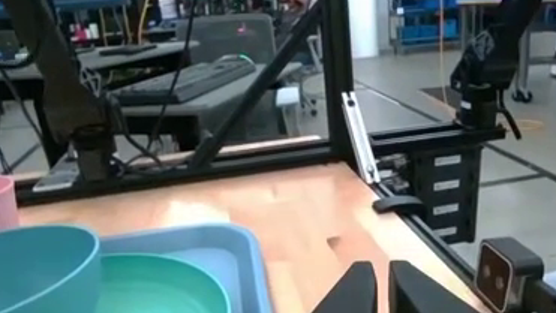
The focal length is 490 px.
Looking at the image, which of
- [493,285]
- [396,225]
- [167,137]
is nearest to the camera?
[493,285]

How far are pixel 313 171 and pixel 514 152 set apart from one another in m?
2.809

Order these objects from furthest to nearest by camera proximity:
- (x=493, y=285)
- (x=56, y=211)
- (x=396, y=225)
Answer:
(x=56, y=211) → (x=396, y=225) → (x=493, y=285)

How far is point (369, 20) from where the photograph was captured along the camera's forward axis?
18.254ft

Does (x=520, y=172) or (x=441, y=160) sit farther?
(x=520, y=172)

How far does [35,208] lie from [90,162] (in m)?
0.095

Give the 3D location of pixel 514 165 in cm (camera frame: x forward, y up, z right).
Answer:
(286.4, -5.2, 146.4)

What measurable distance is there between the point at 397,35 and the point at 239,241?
5.461 metres

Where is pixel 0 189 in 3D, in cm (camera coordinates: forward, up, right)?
(45.4, -3.0, -24.3)

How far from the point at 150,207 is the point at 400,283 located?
603 mm

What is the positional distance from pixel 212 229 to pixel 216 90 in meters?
0.630

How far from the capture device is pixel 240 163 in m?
0.747

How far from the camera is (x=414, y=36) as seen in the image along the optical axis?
553.5cm

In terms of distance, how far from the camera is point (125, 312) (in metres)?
0.397

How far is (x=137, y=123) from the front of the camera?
38.57 inches

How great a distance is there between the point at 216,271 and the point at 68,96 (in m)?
0.336

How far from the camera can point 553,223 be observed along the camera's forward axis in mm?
2105

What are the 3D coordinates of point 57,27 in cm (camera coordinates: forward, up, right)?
(59.6, 14.6, -25.0)

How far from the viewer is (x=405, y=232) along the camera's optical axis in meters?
0.507

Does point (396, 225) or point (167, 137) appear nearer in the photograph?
point (396, 225)

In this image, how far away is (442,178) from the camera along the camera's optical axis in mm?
795

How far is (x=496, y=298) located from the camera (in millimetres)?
348
